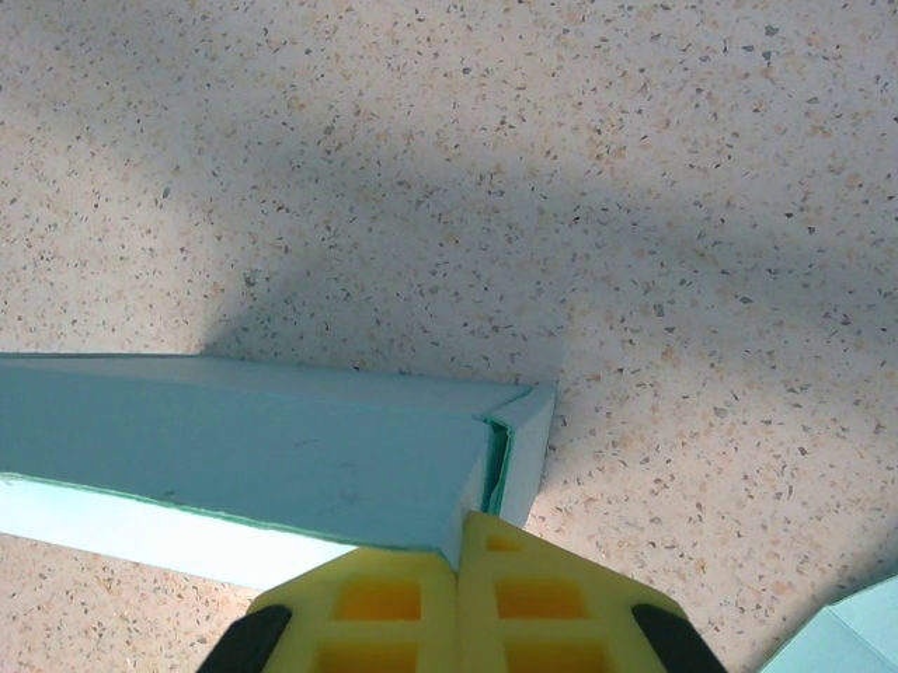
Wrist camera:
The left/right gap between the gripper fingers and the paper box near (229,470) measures 3.7 cm left.
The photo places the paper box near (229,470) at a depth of 8.8 cm.
